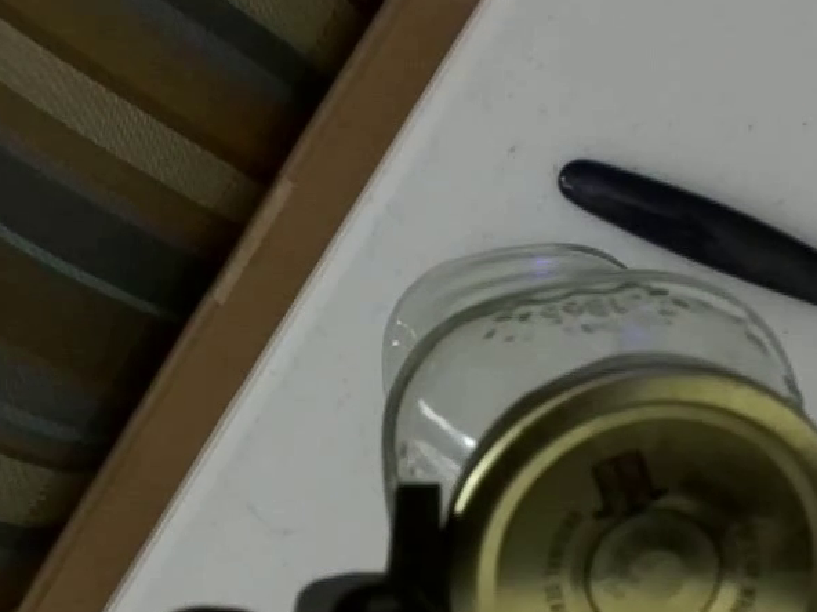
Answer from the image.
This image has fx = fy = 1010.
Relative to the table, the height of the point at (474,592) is 0.181 m.
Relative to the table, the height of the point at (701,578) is 0.180 m.
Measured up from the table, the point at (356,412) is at 0.000 m.
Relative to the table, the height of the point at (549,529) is 0.179 m.
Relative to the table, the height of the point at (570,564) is 0.180 m.
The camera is 0.321 m above the table.
